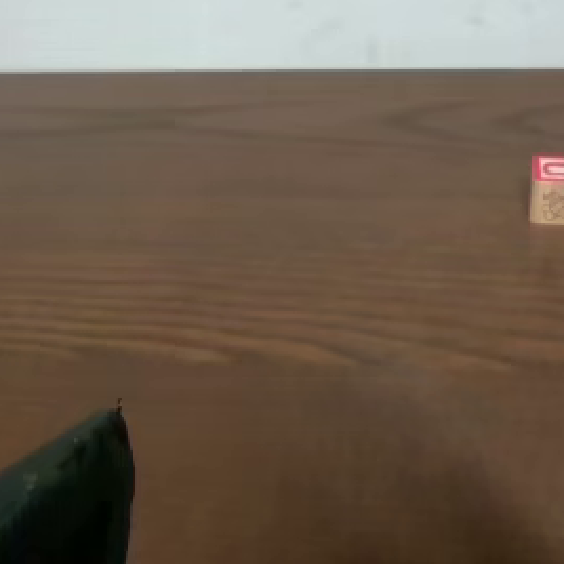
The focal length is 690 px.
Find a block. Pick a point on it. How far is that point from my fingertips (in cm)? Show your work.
Where the fingertips would meet: at (375, 449), depth ~ 9.5 cm
Block: at (556, 167), depth ~ 40.0 cm
Forward = object depth - fingertip depth = 40.0 - 9.5 = 30.5 cm
Right of the fingertips ~ 10.3 cm
Down from the fingertips ~ -5.7 cm
Straight-line distance = sqrt(forward**2 + right**2 + down**2) = sqrt(30.5**2 + 10.3**2 + (-5.7)**2) = 32.7 cm
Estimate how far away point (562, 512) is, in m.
0.256
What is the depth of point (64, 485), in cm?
7.8
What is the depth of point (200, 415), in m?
0.299
